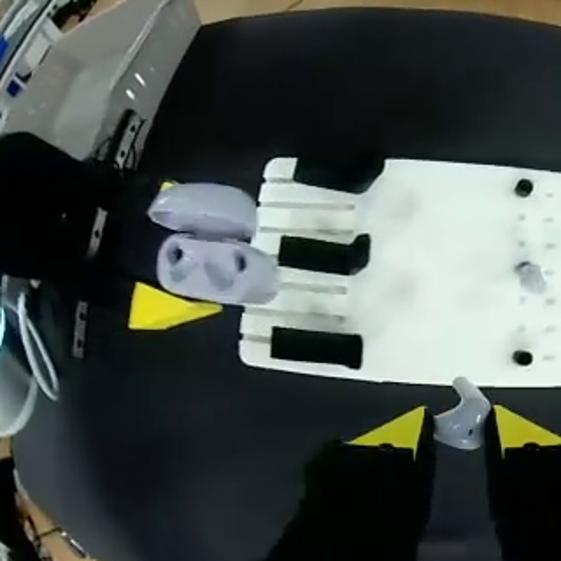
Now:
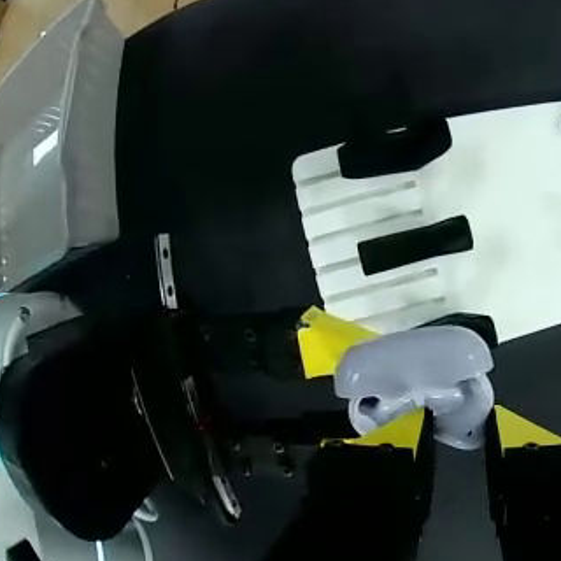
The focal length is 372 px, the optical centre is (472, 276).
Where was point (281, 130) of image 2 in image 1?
[269, 133]
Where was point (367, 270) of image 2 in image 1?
[280, 261]
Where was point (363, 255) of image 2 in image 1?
[283, 247]
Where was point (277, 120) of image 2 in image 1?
[275, 126]
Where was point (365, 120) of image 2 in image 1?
[339, 145]
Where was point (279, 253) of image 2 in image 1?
hidden
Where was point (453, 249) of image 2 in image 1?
[352, 265]
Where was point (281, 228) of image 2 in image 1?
hidden
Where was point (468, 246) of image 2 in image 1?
[364, 264]
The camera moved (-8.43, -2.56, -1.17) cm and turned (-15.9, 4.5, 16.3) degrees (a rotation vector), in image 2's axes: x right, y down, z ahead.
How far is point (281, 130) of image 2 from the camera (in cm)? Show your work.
In image 1: (269, 133)
Lens distortion: too large to triangulate
Depth by eye ≈ 22.3 cm
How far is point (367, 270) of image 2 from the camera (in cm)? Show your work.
In image 1: (280, 261)
Lens distortion: too large to triangulate
Depth by eye ≈ 21.1 cm
